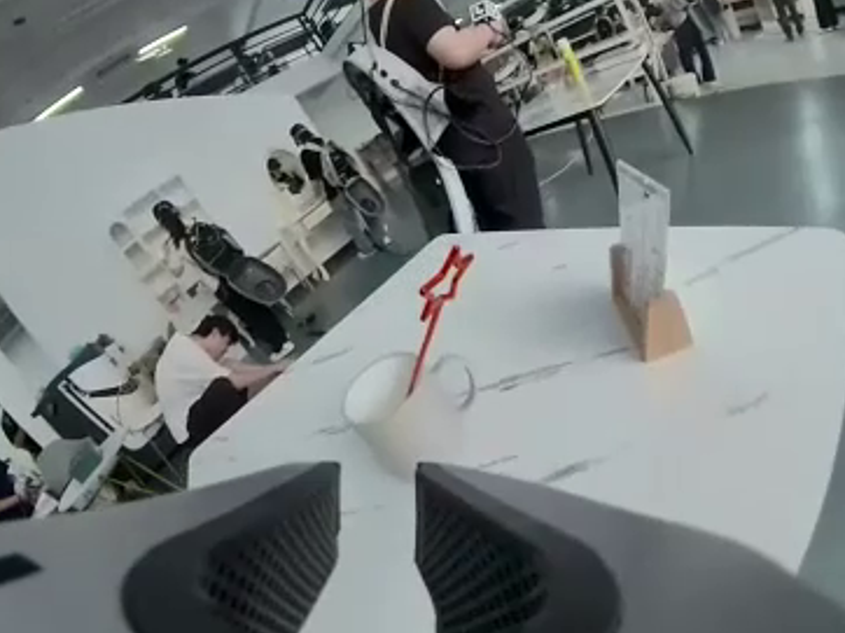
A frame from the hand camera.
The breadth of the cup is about 10.6 cm.
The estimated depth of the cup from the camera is 27.6 cm.
